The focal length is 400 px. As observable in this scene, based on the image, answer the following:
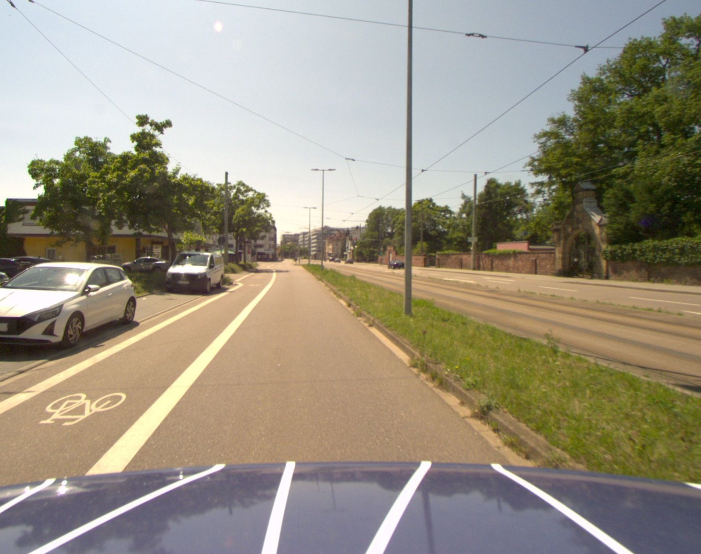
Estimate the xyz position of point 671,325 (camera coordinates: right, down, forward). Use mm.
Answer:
(7699, 1160, 11287)

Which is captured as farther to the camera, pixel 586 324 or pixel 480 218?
pixel 480 218

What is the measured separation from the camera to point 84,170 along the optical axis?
73.4 feet

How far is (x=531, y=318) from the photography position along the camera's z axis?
38.4 feet

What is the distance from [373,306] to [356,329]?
2664 millimetres

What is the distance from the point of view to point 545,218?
1586 inches

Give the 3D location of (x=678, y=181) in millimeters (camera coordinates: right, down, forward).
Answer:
(17184, -5165, 24394)

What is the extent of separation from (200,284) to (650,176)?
26.7m

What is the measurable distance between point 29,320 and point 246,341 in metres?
3.79

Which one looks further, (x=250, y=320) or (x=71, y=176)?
(x=71, y=176)

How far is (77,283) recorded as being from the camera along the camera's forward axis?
28.2 ft

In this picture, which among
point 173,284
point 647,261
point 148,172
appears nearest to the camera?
point 173,284

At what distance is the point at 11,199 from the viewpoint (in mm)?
33479

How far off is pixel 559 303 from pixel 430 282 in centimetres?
1085

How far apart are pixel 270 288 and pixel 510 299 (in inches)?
457

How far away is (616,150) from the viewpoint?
1477 inches

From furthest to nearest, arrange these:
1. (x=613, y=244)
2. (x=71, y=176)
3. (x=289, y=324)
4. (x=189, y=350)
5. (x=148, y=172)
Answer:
(x=613, y=244) → (x=71, y=176) → (x=148, y=172) → (x=289, y=324) → (x=189, y=350)

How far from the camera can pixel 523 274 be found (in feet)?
109

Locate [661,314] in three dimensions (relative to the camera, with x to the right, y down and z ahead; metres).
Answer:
(8.81, 1.05, 13.29)

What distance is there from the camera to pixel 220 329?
361 inches

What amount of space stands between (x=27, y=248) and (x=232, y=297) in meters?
33.5

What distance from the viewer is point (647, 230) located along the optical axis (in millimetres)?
26362

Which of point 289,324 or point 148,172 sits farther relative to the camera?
point 148,172
